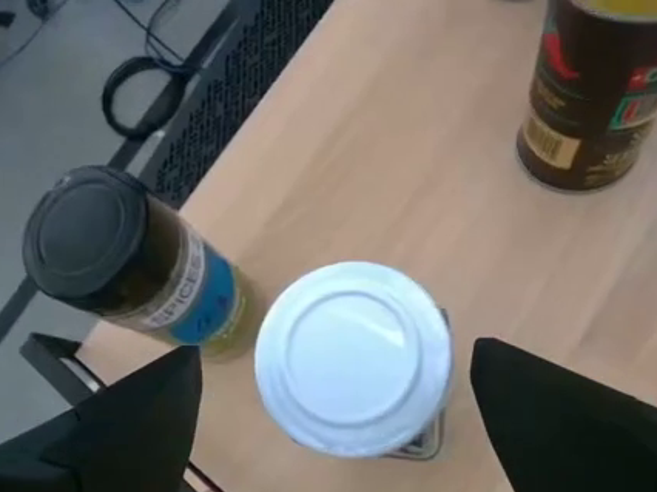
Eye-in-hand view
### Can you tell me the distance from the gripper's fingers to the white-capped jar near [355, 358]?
0.5 centimeters

